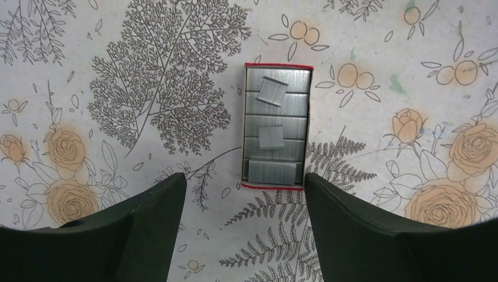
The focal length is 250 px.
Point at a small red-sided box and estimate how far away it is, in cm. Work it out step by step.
Pixel: (277, 82)
Edges: (269, 188), (279, 63)
Size in pixels = sqrt((279 - 269)**2 + (188 - 63)**2) = 125 px
Real size ~ 7.2 cm
Distance from the camera = focal length * real size / size in pixels = 250 * 7.2 / 125 = 14.4 cm
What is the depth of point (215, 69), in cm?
14.6
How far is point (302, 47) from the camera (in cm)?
13.9
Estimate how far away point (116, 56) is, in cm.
15.1
